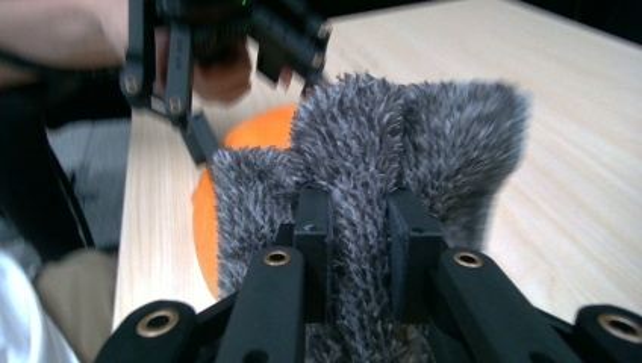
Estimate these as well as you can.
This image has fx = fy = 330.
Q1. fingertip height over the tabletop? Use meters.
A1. 0.10

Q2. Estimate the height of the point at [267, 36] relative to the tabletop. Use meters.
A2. 0.11

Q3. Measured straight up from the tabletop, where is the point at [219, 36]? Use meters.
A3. 0.12

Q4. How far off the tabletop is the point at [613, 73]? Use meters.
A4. 0.00

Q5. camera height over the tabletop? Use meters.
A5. 0.19

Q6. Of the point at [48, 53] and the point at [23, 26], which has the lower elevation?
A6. point at [48, 53]

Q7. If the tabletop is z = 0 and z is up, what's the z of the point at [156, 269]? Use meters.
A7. 0.00

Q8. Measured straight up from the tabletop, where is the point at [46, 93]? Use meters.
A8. 0.04

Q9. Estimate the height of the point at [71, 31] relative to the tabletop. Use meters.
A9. 0.10

